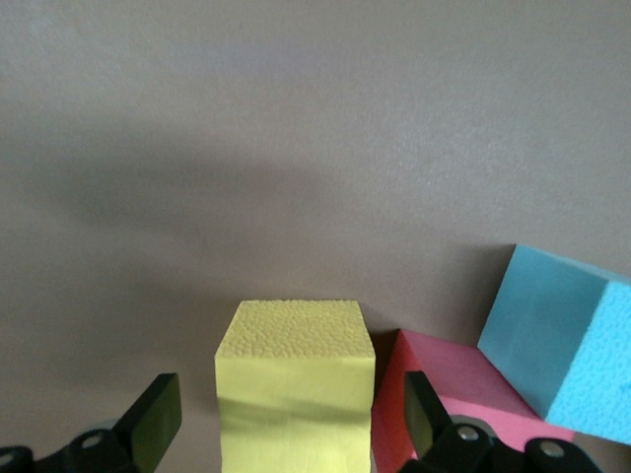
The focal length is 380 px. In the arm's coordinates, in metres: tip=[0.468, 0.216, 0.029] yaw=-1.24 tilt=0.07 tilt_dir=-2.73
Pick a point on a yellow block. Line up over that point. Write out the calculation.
Yellow block: pixel (295, 385)
Going straight down, the gripper lands at: (292, 376)
Error right in the image ≈ 0.002 m
Error up in the image ≈ 0.015 m, after correcting for the viewing angle (in raw pixels, the point is below the landing spot)
Image right, in the arm's axes = (cos(yaw), sin(yaw)) = (cos(-1.24), sin(-1.24)) = (0.325, -0.946)
Image up, in the arm's axes = (-sin(yaw), cos(yaw)) = (0.946, 0.325)
Move = error right × image right + error up × image up = 0.002 × (0.325, -0.946) + 0.015 × (0.946, 0.325) = (0.015, 0.003) m
New position = tip + move = (0.468, 0.216) + (0.015, 0.003) = (0.483, 0.219) m
Length of the move = √(0.015² + 0.003²) = 0.015 m
Lined up before the move (within 0.02 m)? 0.015 < 0.02, so yes
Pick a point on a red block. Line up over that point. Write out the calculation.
Red block: pixel (445, 385)
Going straight down, the gripper lands at: (292, 376)
Error right in the image ≈ 0.060 m
Error up in the image ≈ 0.004 m
Image right, in the arm's axes = (cos(yaw), sin(yaw)) = (cos(-1.24), sin(-1.24)) = (0.325, -0.946)
Image up, in the arm's axes = (-sin(yaw), cos(yaw)) = (0.946, 0.325)
Move = error right × image right + error up × image up = 0.060 × (0.325, -0.946) + 0.004 × (0.946, 0.325) = (0.023, -0.055) m
New position = tip + move = (0.468, 0.216) + (0.023, -0.055) = (0.491, 0.161) m
Length of the move = √(0.023² + (-0.055)²) = 0.060 m
Lined up before the move (within 0.02 m)? 0.060 ≥ 0.02, so no
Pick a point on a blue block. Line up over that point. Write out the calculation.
Blue block: pixel (562, 336)
Going straight down, the gripper lands at: (292, 376)
Error right in the image ≈ 0.104 m
Error up in the image ≈ 0.023 m
Image right, in the arm's axes = (cos(yaw), sin(yaw)) = (cos(-1.24), sin(-1.24)) = (0.325, -0.946)
Image up, in the arm's axes = (-sin(yaw), cos(yaw)) = (0.946, 0.325)
Move = error right × image right + error up × image up = 0.104 × (0.325, -0.946) + 0.023 × (0.946, 0.325) = (0.056, -0.091) m
New position = tip + move = (0.468, 0.216) + (0.056, -0.091) = (0.524, 0.125) m
Length of the move = √(0.056² + (-0.091)²) = 0.107 m
Lined up before the move (within 0.02 m)? 0.107 ≥ 0.02, so no
